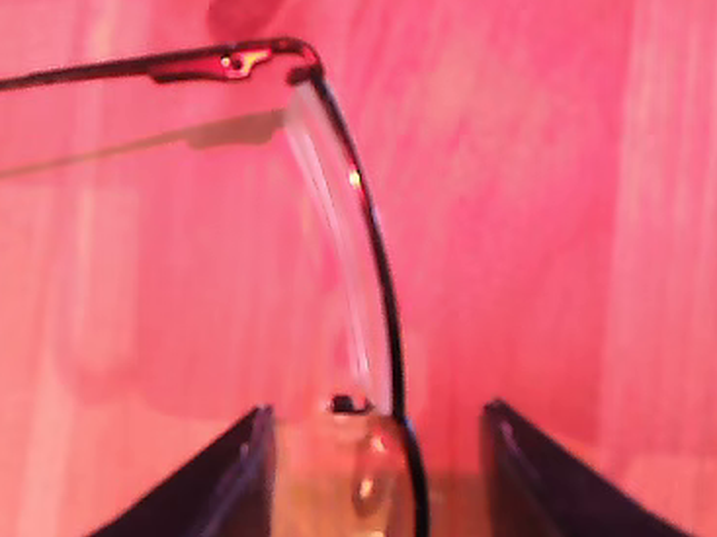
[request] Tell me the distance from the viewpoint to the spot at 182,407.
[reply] ~15 centimetres
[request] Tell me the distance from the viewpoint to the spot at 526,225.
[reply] ~15 centimetres
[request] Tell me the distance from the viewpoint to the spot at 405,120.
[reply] ~15 centimetres
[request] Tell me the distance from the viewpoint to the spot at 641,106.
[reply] ~15 centimetres
